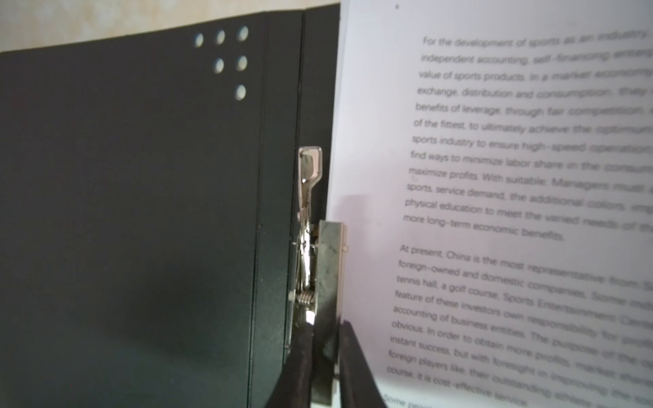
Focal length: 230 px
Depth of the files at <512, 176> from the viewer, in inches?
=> About 3.6 inches from the camera.
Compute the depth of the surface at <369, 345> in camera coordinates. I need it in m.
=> The depth is 0.107 meters.
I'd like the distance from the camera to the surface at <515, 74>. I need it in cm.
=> Its depth is about 9.0 centimeters.
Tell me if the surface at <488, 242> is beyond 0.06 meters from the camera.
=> yes
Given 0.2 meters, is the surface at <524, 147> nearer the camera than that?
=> yes
